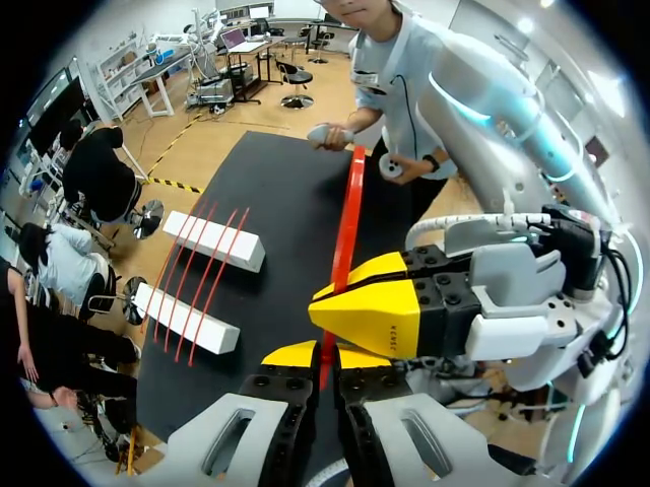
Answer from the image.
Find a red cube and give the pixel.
not in view
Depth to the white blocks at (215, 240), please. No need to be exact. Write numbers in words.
forty-five centimetres
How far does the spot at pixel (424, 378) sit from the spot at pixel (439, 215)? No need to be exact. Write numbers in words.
one hundred thirty centimetres
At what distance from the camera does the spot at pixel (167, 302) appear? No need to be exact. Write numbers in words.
thirty-eight centimetres
